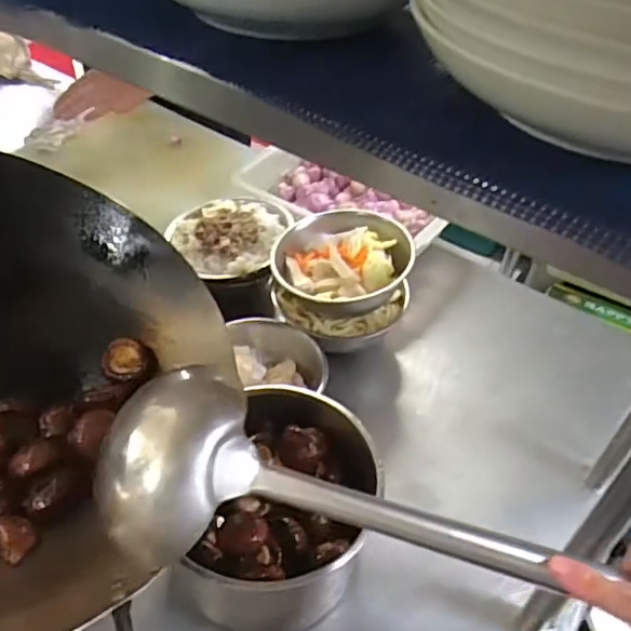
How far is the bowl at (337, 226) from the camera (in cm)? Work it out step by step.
Endpoints: (269, 260), (415, 260)
Real span ≈ 17.9 cm
Apparent span = 415 − 269 = 146 px
Focal length ≈ 620 px
Distance from the camera = focal length × real span ÷ apparent span = 620 × 17.9 ÷ 146 = 76.0 cm
